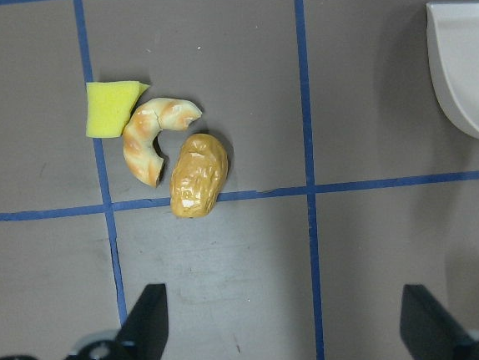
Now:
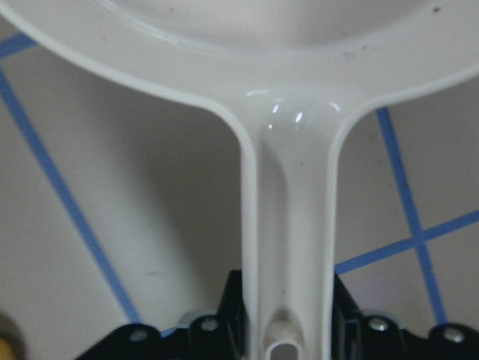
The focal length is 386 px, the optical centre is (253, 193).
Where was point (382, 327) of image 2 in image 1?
on the gripper
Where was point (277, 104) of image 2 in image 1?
out of view
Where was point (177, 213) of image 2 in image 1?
[385, 120]
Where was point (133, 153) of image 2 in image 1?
[374, 75]
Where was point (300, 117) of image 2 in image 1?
out of view
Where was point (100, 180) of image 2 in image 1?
[349, 86]
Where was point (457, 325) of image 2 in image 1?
on the gripper
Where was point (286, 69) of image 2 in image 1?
out of view
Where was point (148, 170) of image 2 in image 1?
[378, 89]
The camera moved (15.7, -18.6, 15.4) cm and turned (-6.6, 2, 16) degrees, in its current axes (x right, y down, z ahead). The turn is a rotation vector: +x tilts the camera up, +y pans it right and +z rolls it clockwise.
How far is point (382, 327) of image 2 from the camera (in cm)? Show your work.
Match in image 1: it moves with the camera, so can't triangulate
Estimated depth ≈ 10.2 cm
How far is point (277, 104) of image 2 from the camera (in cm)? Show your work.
Match in image 1: out of view, so can't triangulate
Estimated depth ≈ 14.6 cm
